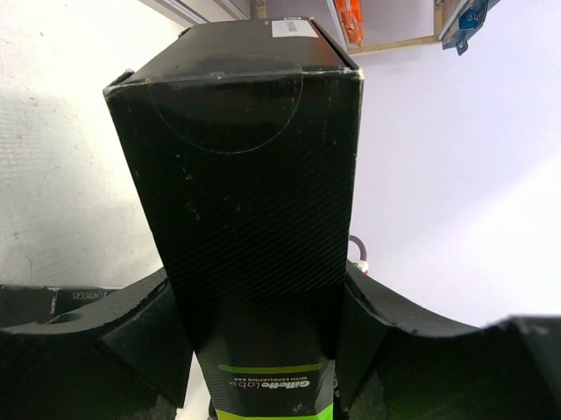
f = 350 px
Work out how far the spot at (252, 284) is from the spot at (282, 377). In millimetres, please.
49 mm.

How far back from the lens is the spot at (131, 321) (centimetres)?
7.2 cm.

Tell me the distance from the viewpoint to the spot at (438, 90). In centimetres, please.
69.5 cm.

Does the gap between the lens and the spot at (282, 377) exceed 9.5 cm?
Yes.

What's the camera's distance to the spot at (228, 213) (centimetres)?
8.4 cm.

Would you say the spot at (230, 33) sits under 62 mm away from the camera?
No.

